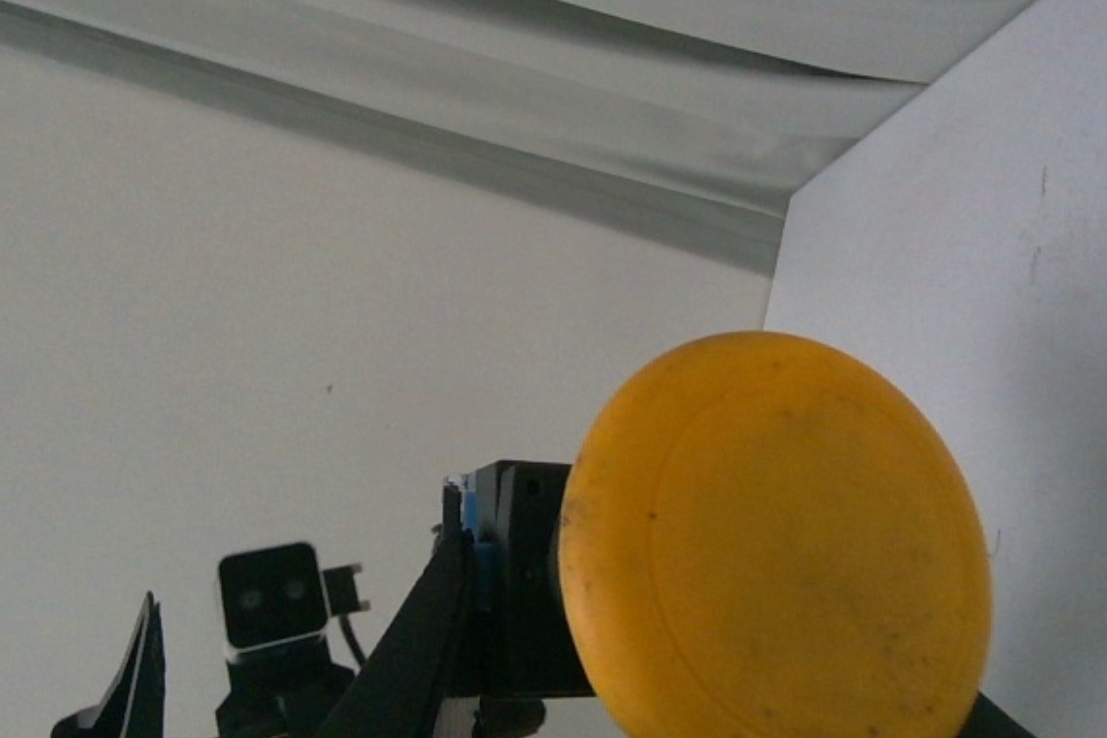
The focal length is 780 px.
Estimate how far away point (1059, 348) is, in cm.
40.2
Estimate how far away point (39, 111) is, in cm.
73.1
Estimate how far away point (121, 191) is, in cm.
73.4
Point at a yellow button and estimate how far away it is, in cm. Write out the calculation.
Location: (777, 573)
Endpoints: (562, 574), (987, 574)
Size in the image = 987 − 562 = 425 px
Real size ≈ 3.7 cm
Distance from the camera = focal length × real size / size in the image = 780 × 3.7 / 425 = 6.8 cm
